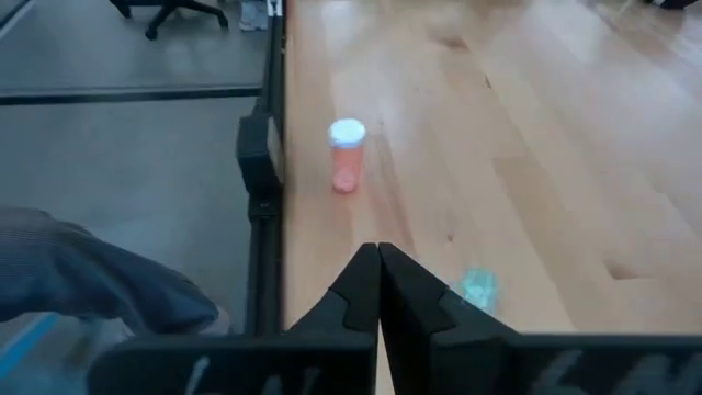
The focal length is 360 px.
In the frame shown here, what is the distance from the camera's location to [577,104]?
1.287ft

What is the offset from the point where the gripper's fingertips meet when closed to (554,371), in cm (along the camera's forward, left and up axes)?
(-7.4, -0.9, 0.1)

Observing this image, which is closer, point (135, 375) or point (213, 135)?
point (135, 375)

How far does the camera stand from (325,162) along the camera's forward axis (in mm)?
328

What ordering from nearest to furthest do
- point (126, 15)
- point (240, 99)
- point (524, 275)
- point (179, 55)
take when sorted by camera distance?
point (524, 275) < point (240, 99) < point (179, 55) < point (126, 15)

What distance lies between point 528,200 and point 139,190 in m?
1.301

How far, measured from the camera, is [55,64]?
1701 mm

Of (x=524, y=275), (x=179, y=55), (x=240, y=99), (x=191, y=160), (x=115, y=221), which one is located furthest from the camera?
(x=179, y=55)

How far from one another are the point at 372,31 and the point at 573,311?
414mm

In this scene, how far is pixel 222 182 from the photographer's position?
1282mm

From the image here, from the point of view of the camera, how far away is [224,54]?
5.852 feet

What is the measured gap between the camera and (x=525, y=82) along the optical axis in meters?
0.417

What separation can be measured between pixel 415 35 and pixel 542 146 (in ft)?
0.789

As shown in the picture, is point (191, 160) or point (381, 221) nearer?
point (381, 221)

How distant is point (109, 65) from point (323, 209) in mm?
1935

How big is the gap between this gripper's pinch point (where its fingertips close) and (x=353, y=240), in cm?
16.7

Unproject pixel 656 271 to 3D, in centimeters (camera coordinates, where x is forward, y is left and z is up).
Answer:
(26.2, -22.7, -5.6)

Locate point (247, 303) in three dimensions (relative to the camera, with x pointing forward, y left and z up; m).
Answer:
(0.240, 0.071, -0.073)

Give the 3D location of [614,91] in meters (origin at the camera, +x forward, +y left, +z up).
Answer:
(0.409, -0.306, 0.122)

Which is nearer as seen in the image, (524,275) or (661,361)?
(661,361)

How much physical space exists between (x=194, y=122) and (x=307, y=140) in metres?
1.307

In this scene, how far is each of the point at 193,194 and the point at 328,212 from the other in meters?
1.094

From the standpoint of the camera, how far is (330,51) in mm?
455

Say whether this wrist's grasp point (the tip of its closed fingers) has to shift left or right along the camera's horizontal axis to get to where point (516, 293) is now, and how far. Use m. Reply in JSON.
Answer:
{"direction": "right", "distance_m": 0.105}

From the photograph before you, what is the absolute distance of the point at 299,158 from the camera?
1.088 feet

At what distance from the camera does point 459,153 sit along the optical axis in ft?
1.113

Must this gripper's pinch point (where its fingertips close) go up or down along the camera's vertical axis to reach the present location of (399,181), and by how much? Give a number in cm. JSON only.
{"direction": "up", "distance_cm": 3.2}
